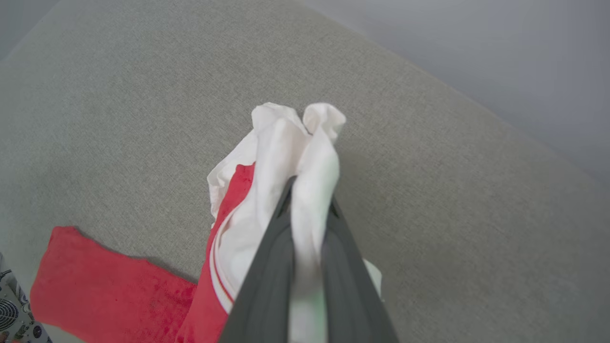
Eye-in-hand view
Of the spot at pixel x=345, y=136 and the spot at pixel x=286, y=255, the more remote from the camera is the spot at pixel x=345, y=136.
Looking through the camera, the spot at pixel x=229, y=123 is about twenty-five centimetres away.
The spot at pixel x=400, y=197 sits twenty-one centimetres from the camera.
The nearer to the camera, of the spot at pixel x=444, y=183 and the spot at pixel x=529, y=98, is the spot at pixel x=444, y=183.
